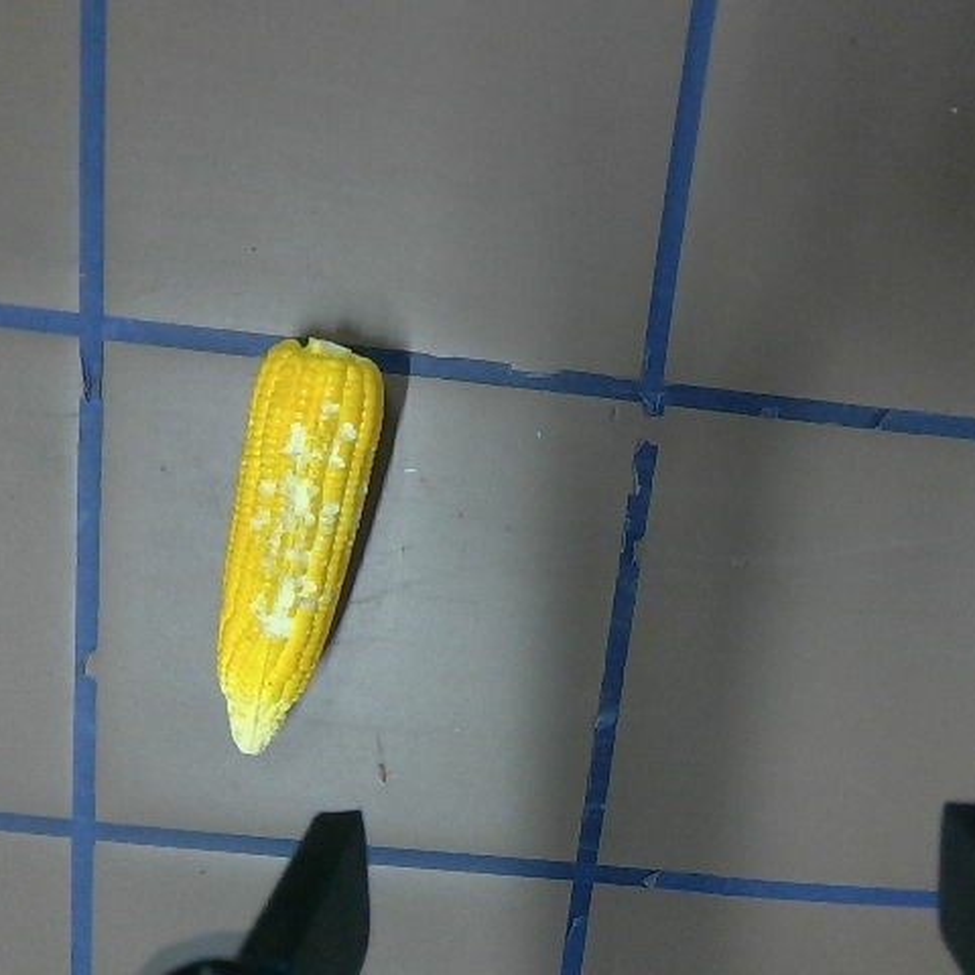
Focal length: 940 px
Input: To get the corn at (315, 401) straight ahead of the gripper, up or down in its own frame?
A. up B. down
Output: A
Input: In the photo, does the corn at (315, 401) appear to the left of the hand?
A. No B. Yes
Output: B
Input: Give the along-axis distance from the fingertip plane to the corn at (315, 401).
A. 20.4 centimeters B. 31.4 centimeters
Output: A
